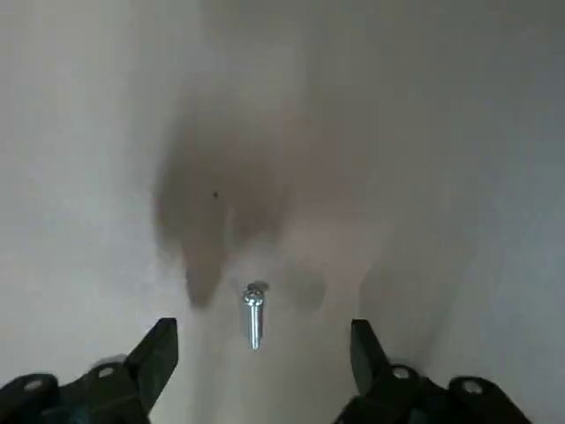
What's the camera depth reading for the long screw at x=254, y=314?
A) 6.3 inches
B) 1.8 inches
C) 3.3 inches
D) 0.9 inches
A
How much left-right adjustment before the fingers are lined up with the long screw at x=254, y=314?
Left by 0.2 inches
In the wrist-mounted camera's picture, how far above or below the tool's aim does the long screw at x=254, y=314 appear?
Up by 0.2 inches
